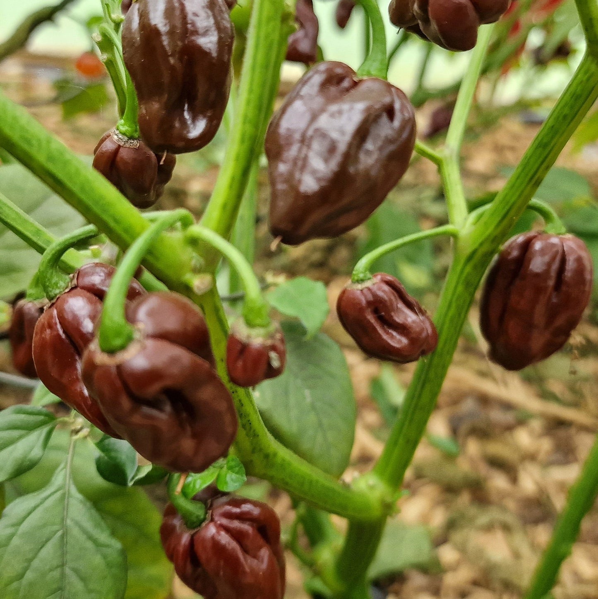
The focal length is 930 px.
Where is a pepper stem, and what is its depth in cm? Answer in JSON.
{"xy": [121, 281], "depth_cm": 20.4}
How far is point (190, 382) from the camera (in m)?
0.212
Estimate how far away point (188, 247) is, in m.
0.230
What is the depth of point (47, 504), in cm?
27.8
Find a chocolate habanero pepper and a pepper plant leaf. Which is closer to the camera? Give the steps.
Chocolate habanero pepper: pixel (335, 151), depth ≈ 22.4 cm
Pepper plant leaf: pixel (312, 401), depth ≈ 32.0 cm
Depths: 22.4 < 32.0
Closer to the camera: chocolate habanero pepper
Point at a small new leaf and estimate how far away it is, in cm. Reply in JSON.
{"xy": [302, 302], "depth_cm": 32.3}
